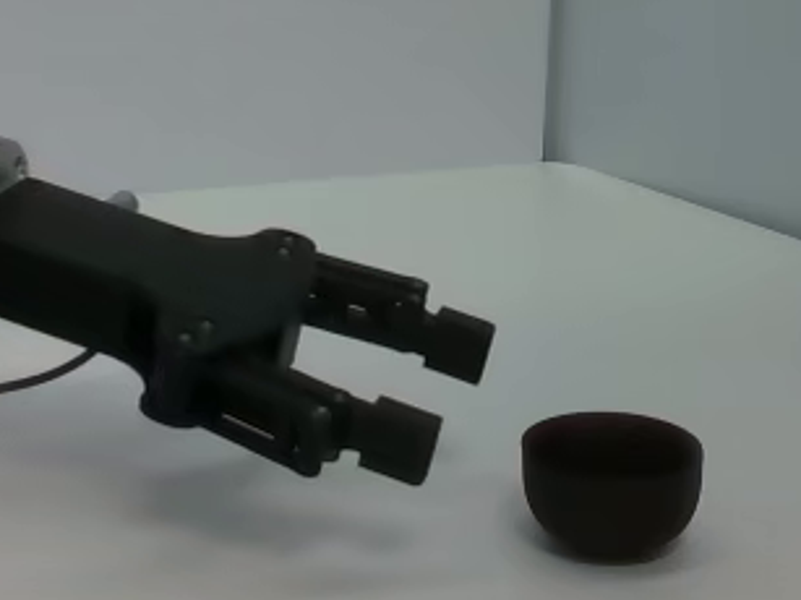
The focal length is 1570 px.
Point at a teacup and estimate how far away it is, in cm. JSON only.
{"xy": [611, 481], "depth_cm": 41.6}
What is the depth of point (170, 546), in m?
0.43
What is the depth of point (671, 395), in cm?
57.1
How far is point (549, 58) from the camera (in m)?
0.99
